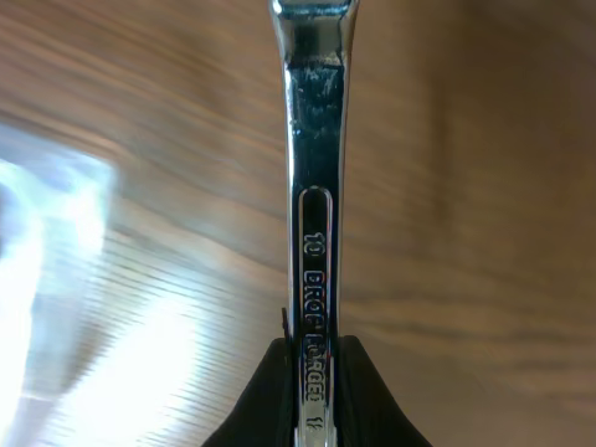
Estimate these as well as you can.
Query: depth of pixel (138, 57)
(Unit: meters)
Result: It's roughly 0.212 meters from the lens.
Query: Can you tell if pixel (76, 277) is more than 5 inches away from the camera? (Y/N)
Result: Y
